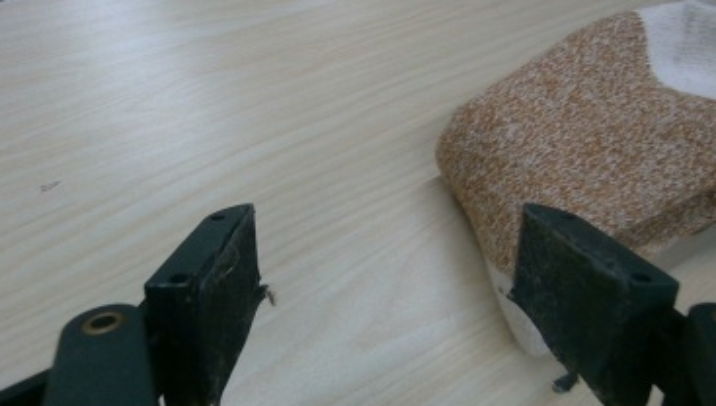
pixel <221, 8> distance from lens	0.32 meters
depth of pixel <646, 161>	0.17 meters
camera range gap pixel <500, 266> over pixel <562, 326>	0.09 meters
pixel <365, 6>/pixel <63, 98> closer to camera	pixel <63, 98>
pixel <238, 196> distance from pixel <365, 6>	0.20 meters
